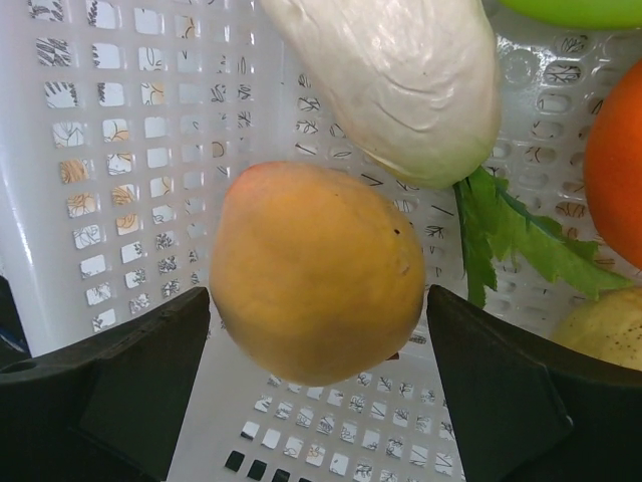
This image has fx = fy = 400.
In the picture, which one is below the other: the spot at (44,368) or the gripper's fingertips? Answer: the spot at (44,368)
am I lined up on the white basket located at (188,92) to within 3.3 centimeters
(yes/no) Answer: no
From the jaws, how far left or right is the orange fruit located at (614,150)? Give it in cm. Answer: 8.1 centimeters right
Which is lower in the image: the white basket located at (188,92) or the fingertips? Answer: the fingertips
